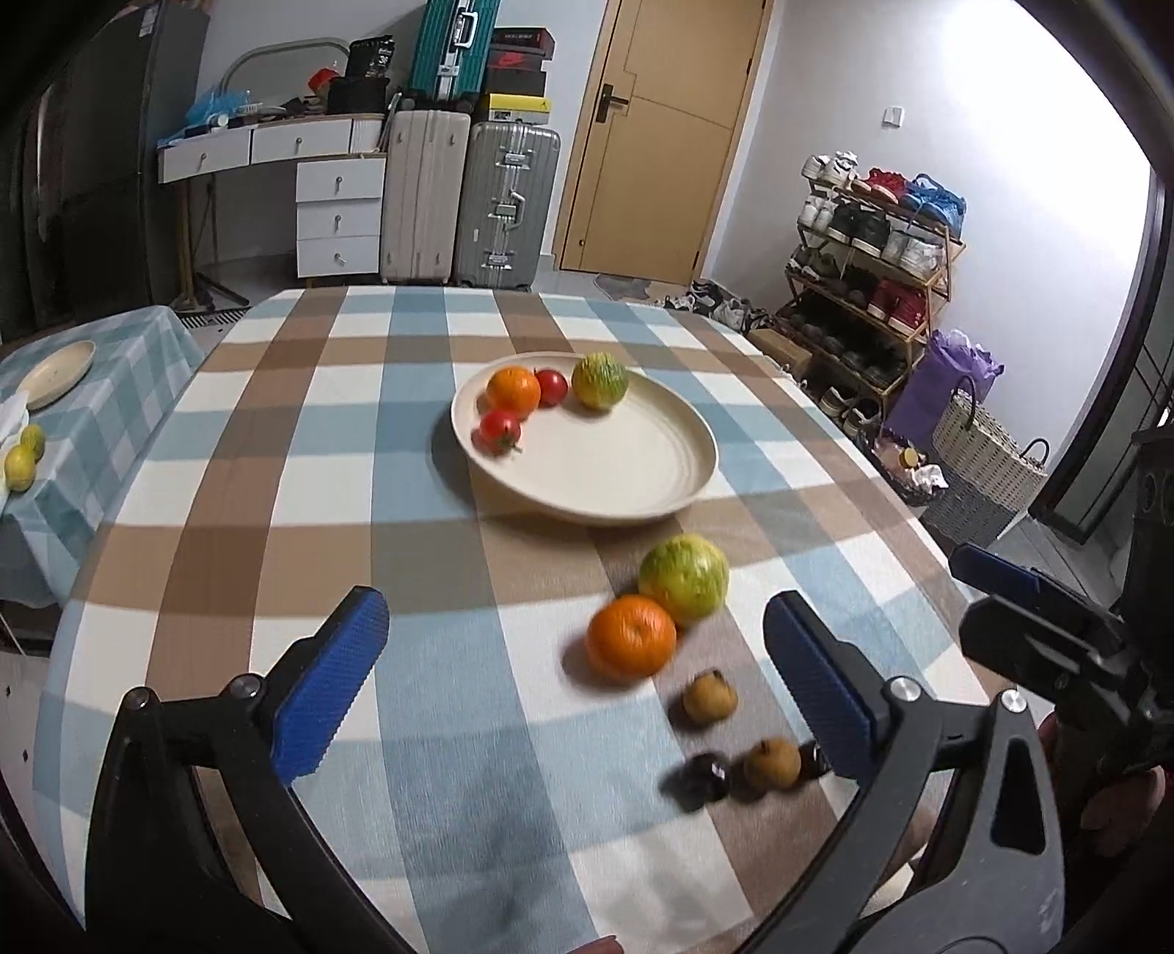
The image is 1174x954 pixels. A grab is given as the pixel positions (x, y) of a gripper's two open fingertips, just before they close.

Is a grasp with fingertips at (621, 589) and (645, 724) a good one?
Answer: Yes

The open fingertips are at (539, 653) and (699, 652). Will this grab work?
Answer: Yes

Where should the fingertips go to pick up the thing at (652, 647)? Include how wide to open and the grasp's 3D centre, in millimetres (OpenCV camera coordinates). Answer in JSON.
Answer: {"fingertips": [[569, 619], [678, 684]], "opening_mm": 64, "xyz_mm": [23, 94, 206]}

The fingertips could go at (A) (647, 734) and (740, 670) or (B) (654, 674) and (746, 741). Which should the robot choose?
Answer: A

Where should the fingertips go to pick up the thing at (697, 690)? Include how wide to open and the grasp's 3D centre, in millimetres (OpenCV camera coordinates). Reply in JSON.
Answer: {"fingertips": [[685, 674], [721, 738]], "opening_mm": 39, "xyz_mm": [62, 120, 191]}

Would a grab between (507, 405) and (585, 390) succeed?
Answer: No

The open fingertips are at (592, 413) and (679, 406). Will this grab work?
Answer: No

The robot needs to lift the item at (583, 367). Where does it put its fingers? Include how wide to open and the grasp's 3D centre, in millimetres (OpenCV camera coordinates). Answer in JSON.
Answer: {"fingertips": [[565, 396], [630, 396]], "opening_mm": 60, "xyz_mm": [19, -53, 373]}

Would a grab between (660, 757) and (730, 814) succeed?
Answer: Yes

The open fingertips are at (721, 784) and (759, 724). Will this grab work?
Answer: No

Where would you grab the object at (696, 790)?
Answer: [[674, 810], [725, 750]]

